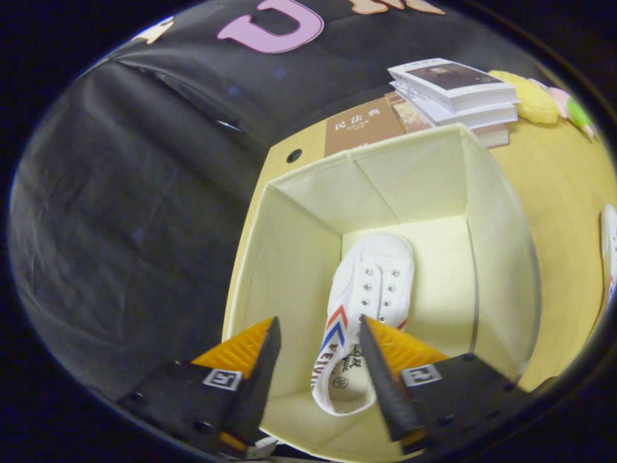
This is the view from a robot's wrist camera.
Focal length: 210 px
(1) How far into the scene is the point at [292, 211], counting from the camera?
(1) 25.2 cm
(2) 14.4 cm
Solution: 1
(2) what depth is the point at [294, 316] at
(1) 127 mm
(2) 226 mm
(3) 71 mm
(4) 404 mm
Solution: 2
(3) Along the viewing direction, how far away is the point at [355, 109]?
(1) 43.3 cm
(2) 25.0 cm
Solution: 1
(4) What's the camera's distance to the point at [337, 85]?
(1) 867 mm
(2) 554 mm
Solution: 2
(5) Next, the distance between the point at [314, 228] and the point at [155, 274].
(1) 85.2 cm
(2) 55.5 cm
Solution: 2
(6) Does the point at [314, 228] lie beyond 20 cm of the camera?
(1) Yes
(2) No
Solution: 1
